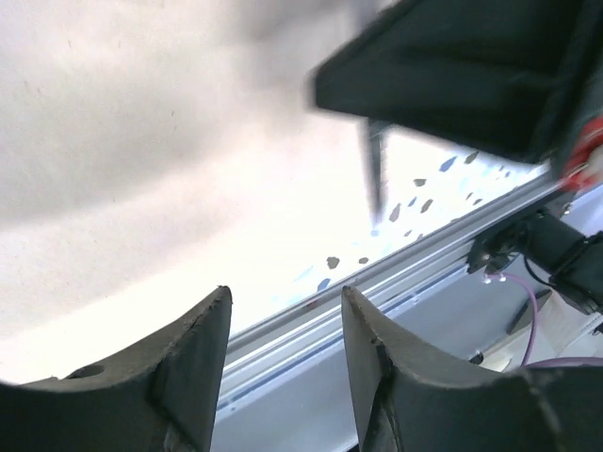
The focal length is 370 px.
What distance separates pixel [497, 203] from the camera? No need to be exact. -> Roughly 414 millimeters
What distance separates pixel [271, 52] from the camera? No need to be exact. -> Roughly 165 millimeters
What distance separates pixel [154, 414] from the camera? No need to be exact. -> Roughly 67 millimeters
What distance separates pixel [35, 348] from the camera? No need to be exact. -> Roughly 197 millimeters
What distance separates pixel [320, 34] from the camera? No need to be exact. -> Roughly 172 millimeters
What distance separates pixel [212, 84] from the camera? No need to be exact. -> Roughly 160 millimeters
